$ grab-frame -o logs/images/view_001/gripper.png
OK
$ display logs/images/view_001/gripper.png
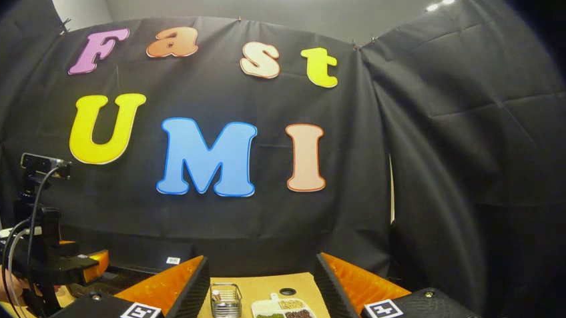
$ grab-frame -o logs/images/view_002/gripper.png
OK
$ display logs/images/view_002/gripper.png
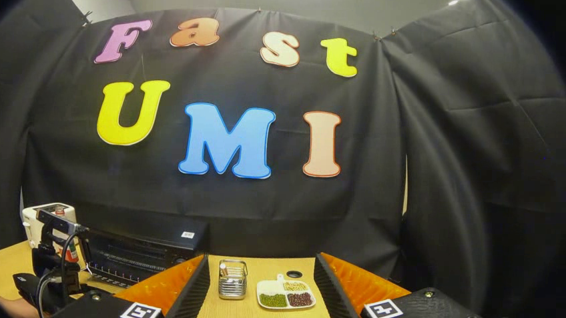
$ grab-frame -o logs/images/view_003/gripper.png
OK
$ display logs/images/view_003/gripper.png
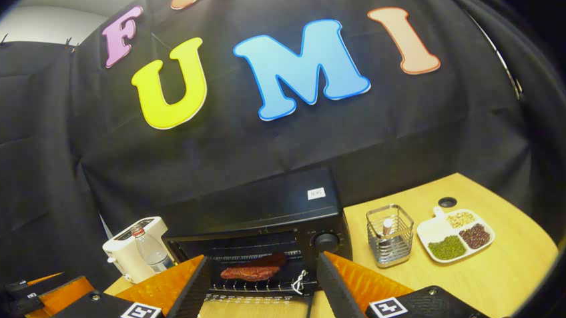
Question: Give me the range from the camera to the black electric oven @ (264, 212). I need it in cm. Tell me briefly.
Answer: 35.4 centimeters or so.

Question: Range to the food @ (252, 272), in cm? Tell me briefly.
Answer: It's roughly 33.3 centimeters from the lens.

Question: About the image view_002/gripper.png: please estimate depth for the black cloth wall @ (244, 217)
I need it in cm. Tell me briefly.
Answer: Maybe 74.6 centimeters.

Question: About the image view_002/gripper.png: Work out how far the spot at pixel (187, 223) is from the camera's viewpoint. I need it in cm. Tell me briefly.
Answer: I'd estimate 56.8 centimeters.

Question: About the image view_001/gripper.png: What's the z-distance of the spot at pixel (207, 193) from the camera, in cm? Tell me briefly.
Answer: Roughly 68.9 centimeters from the viewpoint.

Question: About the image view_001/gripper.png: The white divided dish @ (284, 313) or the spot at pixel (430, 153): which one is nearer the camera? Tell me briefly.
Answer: Should be the white divided dish @ (284, 313).

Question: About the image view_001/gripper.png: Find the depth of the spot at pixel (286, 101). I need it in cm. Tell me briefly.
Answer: Roughly 86.4 centimeters.

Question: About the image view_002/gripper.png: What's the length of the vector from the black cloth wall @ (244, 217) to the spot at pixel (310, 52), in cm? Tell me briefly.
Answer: The distance is about 88.9 centimeters.

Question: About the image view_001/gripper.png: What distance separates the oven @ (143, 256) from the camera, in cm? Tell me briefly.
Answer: Roughly 37.8 centimeters.

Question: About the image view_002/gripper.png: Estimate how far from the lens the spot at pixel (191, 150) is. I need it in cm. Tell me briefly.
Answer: Depth: 73.5 centimeters.

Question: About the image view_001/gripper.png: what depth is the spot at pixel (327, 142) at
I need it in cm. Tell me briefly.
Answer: Depth: 88.2 centimeters.

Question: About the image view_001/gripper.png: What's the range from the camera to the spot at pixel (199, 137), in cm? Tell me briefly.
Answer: It's 71.6 centimeters away.

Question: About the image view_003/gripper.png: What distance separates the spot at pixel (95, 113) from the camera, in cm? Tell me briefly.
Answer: It's roughly 65.1 centimeters from the lens.

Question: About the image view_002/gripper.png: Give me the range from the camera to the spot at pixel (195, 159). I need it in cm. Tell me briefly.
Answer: It's 73.4 centimeters away.

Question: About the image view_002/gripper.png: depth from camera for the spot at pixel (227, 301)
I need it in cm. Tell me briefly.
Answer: The depth is 41.5 centimeters.

